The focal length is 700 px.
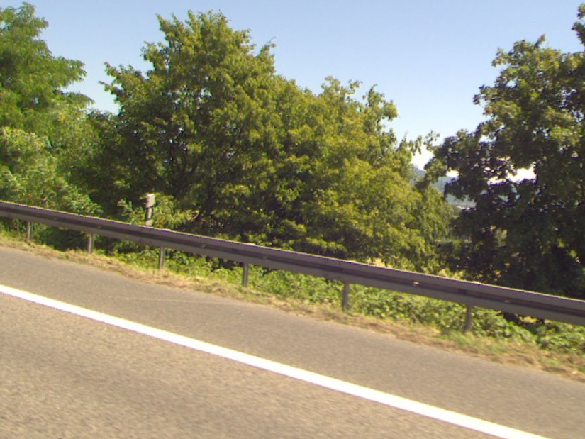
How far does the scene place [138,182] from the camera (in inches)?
722

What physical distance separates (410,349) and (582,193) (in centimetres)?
919

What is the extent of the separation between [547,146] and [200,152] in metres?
8.74

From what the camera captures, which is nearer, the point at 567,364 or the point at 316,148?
the point at 567,364

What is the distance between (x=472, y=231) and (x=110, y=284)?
7.06m

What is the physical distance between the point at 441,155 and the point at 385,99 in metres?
7.59

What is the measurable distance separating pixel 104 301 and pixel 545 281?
313 inches

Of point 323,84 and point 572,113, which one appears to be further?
point 323,84

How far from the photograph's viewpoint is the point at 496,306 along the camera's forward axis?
28.8 feet

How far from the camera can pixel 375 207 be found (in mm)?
19023

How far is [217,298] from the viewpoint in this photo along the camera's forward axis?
10770mm

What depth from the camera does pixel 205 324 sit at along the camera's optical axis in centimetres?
847

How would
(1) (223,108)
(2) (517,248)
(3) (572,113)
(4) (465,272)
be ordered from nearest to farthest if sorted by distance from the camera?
1. (2) (517,248)
2. (3) (572,113)
3. (4) (465,272)
4. (1) (223,108)

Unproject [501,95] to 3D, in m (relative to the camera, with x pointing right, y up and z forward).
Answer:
(4.42, 2.52, 14.41)

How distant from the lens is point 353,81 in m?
21.9

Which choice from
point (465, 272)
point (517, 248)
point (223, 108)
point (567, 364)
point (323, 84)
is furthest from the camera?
point (323, 84)

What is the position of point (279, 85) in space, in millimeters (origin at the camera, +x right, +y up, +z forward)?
(-369, 3781, 20567)

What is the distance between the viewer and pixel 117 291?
10217mm

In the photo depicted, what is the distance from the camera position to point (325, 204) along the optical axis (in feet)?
59.4

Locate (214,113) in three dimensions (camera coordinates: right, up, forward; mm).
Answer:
(-1987, 2630, 18304)

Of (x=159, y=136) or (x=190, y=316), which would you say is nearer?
(x=190, y=316)

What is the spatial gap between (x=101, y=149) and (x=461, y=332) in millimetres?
12237

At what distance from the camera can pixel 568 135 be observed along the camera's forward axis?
12.5 metres
